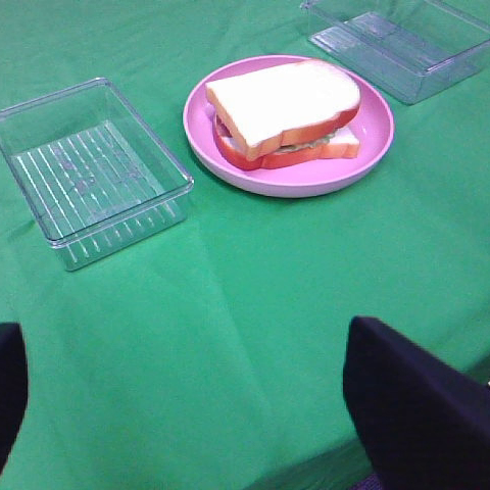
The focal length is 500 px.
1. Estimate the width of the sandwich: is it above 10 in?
no
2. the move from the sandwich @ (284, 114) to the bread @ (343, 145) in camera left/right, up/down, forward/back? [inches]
right 2.4 in, down 1.0 in, forward 0.7 in
